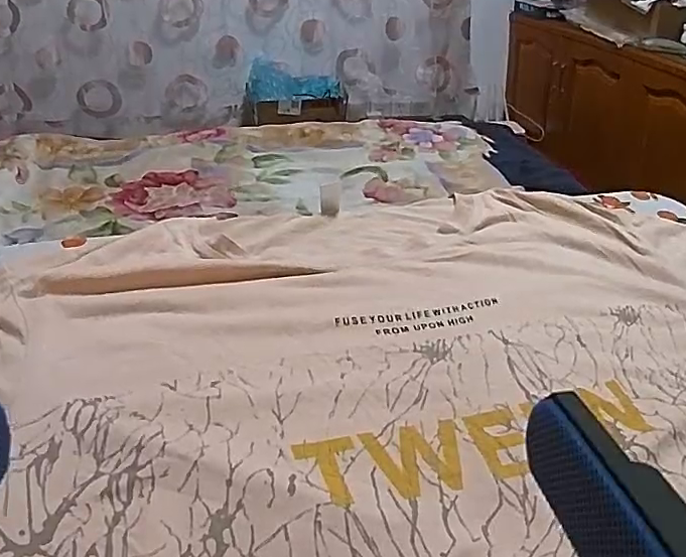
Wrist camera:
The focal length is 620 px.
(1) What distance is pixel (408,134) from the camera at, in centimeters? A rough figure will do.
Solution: 155
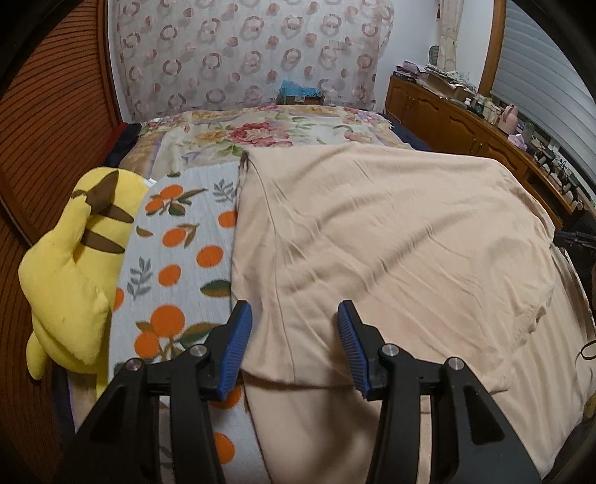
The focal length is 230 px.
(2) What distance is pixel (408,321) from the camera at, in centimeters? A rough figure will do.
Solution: 13
